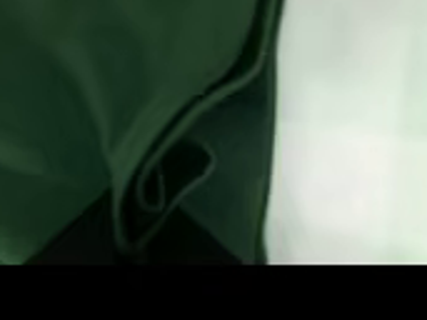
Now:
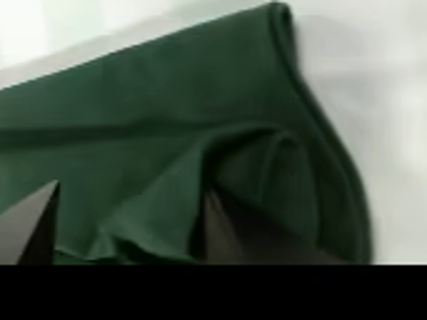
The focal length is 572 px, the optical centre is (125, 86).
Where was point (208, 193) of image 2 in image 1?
moved
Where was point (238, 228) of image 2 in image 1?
on the gripper
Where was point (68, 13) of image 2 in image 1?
out of view
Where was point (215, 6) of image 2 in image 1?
out of view
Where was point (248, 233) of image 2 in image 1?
on the gripper
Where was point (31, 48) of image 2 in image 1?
out of view
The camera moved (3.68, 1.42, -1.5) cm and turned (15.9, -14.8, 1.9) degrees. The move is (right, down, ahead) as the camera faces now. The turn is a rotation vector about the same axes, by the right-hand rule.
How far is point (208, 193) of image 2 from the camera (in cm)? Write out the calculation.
In image 1: it moved, so can't triangulate
Depth by eye ≈ 18.5 cm
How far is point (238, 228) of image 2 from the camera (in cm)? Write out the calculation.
In image 1: it moves with the camera, so can't triangulate
Depth by eye ≈ 15.5 cm
